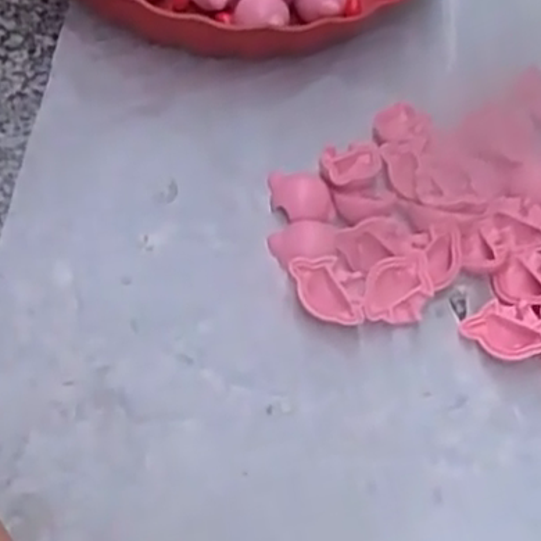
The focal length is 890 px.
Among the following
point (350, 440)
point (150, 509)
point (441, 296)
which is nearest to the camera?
point (150, 509)

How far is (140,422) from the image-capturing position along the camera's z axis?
1.177ft

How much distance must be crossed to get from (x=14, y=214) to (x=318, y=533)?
190 millimetres

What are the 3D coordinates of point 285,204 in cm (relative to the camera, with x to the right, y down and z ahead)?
(0.7, -3.1, 42.2)

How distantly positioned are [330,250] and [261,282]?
0.035 meters

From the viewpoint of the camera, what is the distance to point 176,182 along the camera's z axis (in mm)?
420

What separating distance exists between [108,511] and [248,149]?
0.184m

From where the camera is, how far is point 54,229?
0.397 m

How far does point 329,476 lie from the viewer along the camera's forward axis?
36.4 cm

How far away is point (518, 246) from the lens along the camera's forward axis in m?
0.421

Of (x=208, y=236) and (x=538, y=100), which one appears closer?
(x=208, y=236)

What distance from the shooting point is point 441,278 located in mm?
407

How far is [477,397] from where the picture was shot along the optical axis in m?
0.397

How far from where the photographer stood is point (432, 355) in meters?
0.404

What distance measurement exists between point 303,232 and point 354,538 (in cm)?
13.4

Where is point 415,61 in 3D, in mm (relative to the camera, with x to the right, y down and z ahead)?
(80, -115, 488)

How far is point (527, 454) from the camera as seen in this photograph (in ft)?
1.266

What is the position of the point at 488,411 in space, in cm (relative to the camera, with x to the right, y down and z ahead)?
(9.2, 5.9, 39.5)

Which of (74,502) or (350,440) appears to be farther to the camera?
(350,440)

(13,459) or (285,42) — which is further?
(285,42)

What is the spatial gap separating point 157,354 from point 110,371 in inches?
0.82

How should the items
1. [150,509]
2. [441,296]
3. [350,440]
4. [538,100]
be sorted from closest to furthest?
[150,509], [350,440], [441,296], [538,100]

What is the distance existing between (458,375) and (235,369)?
0.323 feet
